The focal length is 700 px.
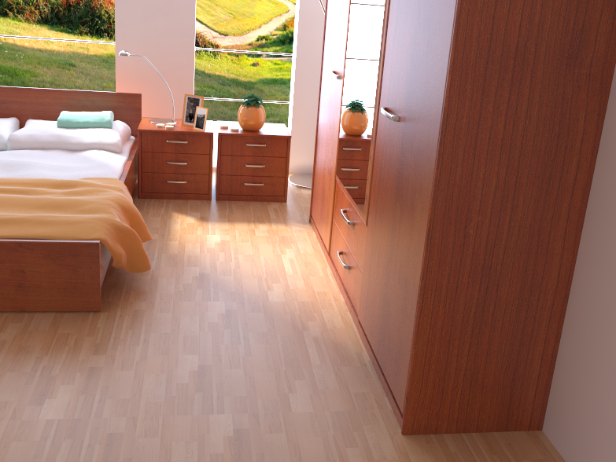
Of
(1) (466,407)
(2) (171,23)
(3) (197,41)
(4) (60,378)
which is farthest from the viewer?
(3) (197,41)

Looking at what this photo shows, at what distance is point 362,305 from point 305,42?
2552mm

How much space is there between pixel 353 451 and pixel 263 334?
2.47ft

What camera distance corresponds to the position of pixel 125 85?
183 inches

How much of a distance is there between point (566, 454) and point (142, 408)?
4.27 feet

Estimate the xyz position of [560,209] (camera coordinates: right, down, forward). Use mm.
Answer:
(724, -62, 1980)

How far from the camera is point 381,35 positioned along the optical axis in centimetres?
249

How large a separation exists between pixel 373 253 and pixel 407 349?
1.72ft

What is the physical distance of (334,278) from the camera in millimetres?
3283

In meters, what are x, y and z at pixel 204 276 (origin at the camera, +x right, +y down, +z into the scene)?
(-0.47, 0.21, 3.20)

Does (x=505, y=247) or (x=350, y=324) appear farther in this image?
(x=350, y=324)

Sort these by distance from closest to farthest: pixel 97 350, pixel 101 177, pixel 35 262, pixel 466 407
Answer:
pixel 466 407, pixel 97 350, pixel 35 262, pixel 101 177

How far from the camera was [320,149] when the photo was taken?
3.73 m

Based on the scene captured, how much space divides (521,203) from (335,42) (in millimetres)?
1713

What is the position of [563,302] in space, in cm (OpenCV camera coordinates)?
(77, 21, 209)

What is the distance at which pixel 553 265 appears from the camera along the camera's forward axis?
2040 mm

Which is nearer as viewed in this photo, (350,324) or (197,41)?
(350,324)

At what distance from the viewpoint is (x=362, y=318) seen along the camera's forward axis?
273cm

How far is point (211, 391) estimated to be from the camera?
2.33 m

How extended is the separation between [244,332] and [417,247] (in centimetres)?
94

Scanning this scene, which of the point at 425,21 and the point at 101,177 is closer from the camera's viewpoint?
the point at 425,21

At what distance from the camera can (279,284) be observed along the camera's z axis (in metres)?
3.18

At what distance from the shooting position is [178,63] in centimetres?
466
